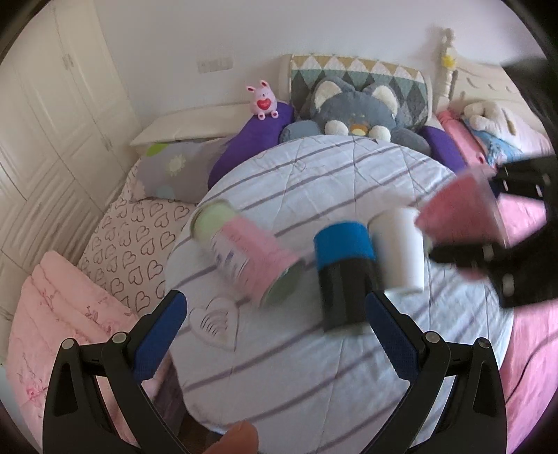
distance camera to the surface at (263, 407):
0.165 m
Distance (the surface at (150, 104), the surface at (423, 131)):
1.892 m
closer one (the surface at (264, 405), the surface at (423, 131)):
the surface at (264, 405)
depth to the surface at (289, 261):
0.202 m
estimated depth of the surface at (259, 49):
0.883 m
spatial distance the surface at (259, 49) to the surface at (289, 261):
1.239 m
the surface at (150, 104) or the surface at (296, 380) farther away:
the surface at (150, 104)
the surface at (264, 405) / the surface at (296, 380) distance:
0.045 m
